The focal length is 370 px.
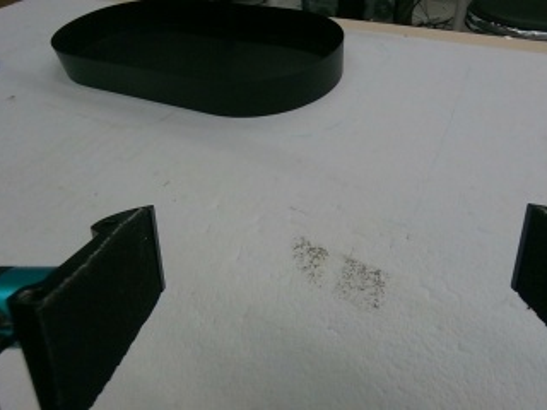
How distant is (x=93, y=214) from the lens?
0.743 feet

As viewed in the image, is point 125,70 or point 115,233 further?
point 125,70

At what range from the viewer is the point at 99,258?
6.8 centimetres

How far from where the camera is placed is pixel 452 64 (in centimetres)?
31.7

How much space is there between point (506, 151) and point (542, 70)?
5.00 inches

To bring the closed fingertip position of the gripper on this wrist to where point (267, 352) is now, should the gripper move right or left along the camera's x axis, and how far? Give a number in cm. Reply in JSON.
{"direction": "left", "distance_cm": 1.8}

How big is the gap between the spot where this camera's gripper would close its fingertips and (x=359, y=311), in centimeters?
6.8

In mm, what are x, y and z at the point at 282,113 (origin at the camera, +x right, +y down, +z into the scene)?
(8, -70, 285)

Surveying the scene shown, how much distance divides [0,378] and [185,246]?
9.1 cm

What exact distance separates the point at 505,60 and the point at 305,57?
0.18m

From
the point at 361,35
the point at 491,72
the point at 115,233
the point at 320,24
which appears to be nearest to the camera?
the point at 115,233

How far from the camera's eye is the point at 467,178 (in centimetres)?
21.3

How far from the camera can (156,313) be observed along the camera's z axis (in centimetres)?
17.3

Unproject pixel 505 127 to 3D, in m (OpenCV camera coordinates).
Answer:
(0.159, -0.053, 0.244)

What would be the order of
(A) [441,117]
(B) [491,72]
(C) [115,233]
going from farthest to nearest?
1. (B) [491,72]
2. (A) [441,117]
3. (C) [115,233]

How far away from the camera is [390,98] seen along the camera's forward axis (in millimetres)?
286

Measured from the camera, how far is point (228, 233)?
7.99 inches

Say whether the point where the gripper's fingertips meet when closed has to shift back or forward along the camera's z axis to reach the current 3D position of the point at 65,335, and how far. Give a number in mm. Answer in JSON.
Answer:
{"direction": "back", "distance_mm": 52}

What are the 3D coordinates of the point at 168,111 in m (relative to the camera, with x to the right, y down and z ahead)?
(-0.084, -0.075, 0.306)

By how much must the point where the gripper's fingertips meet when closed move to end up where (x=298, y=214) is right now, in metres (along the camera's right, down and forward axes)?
(-0.002, -0.001, 0.096)

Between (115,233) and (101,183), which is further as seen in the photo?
(101,183)

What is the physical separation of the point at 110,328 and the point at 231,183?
0.17 meters

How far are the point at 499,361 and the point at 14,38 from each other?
59.3cm

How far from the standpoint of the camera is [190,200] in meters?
0.23

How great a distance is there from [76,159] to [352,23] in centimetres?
36.2

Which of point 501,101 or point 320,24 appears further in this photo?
point 320,24

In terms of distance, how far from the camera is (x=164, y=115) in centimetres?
30.2
